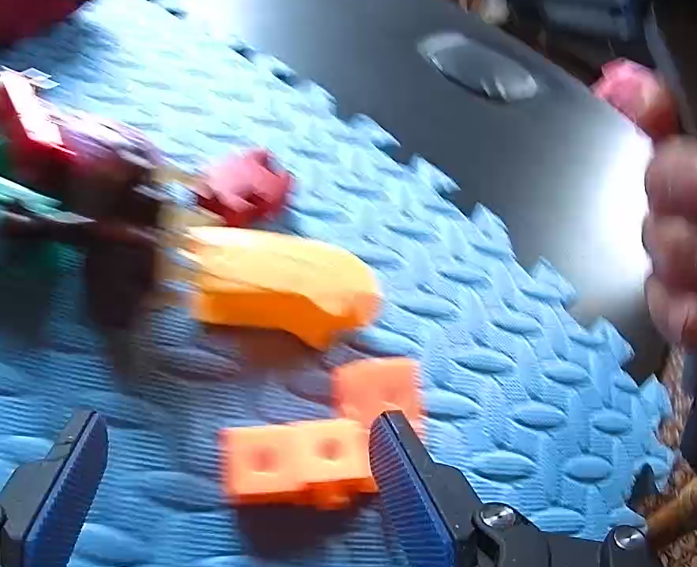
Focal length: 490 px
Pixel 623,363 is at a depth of 0.23 meters.
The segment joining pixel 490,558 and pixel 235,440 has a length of 0.08 meters.
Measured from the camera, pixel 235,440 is 0.13 meters away.
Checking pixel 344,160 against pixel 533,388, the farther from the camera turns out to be pixel 344,160.
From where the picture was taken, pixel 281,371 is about 0.17 meters away.
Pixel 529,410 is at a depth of 0.19 meters.
